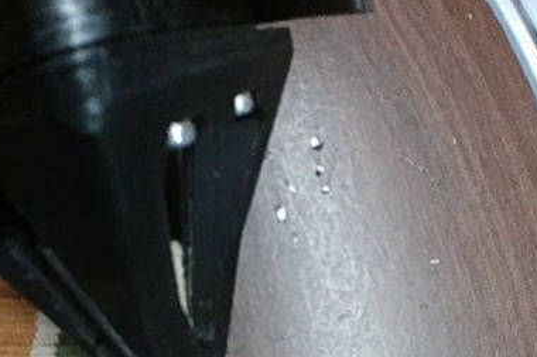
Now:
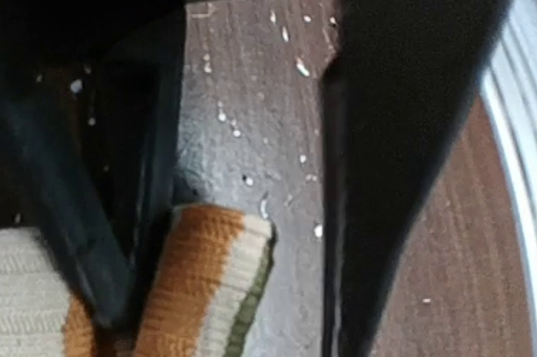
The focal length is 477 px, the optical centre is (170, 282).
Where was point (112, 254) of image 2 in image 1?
moved
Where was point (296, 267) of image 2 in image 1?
[257, 258]
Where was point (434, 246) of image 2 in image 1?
[439, 195]
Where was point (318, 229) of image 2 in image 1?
[281, 211]
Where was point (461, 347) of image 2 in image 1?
[489, 306]
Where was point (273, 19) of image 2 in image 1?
out of view
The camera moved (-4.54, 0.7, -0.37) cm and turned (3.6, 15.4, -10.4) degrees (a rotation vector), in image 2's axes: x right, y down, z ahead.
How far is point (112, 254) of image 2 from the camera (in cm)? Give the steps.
In image 1: it moved, so can't triangulate
Estimated depth ≈ 9.5 cm
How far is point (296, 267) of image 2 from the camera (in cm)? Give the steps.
In image 1: (257, 258)
Lens distortion: small
Corrected for the turn = (257, 258) rotated by (-3.6, -15.4, 10.4) degrees = (129, 292)
Parallax in x = 129 − 296 = -167 px
Pixels from centre = 129 − 170 = -41 px
Depth = (focal length × move right − pixels from centre × move ahead) ÷ parallax = (477 × (-4.54) − (-41) × (-0.37)) ÷ (-167) = (-2165.58 − 15.17) ÷ (-167) = -2180.75 ÷ (-167) = 13.1 cm
